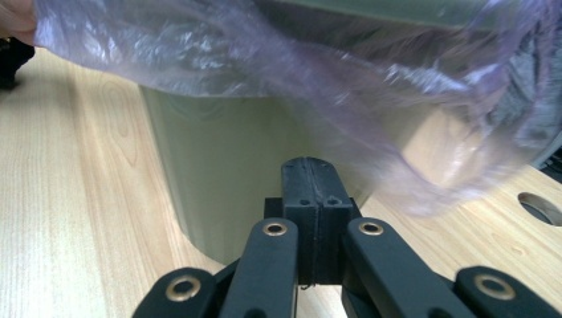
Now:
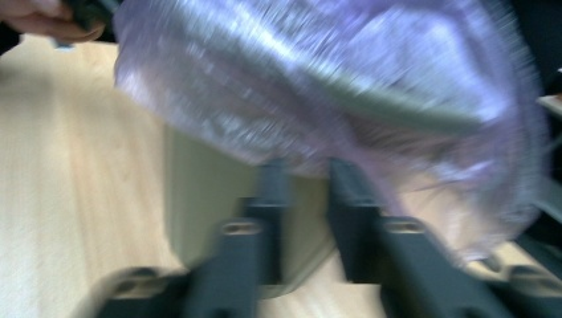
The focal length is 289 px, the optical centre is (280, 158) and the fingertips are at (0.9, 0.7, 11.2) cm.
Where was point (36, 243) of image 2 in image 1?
[48, 233]
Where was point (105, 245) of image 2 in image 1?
[115, 230]
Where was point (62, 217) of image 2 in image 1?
[72, 208]
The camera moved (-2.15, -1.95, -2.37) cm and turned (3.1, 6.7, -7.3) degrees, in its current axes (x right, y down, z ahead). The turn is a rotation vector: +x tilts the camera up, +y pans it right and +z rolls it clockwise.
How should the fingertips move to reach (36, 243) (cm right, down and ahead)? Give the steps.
In image 1: (48, 233)
Lens distortion: small
Without the rotation = (48, 233) rotated by (-3.1, -6.7, 7.3) degrees = (-28, 223)
Disparity in x = -28 - 36 = -64 px
Pixels from centre = -28 - 280 = -308 px
Depth = (focal length × move right - pixels from centre × move ahead) / disparity = (289 × (-2.15) - (-308) × (-2.37)) / (-64) = (-621.35 - 729.96) / (-64) = -1351.31 / (-64) = 21.1 cm
Right of the camera ≈ -18.0 cm
Down from the camera ≈ 6.2 cm
From the fingertips = (right, down, depth) - fingertips = (-18.0, 6.2, 21.1) - (0.9, 0.7, 11.2) = (-18.9, 5.5, 9.9) cm
Would closing now pinch that exact spot? no
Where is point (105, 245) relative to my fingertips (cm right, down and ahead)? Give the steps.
In image 1: (115, 230)
Lens distortion: small
Without the rotation = (115, 230) rotated by (-3.1, -6.7, 7.3) degrees = (54, 227)
Disparity in x = 54 - 105 = -51 px
Pixels from centre = 54 - 280 = -226 px
Depth = (focal length × move right - pixels from centre × move ahead) / disparity = (289 × (-2.15) - (-226) × (-2.37)) / (-51) = (-621.35 - 535.62) / (-51) = -1156.97 / (-51) = 22.7 cm
Right of the camera ≈ -13.9 cm
Down from the camera ≈ 6.9 cm
From the fingertips = (right, down, depth) - fingertips = (-13.9, 6.9, 22.7) - (0.9, 0.7, 11.2) = (-14.8, 6.2, 11.5) cm
Would closing now pinch that exact spot? no
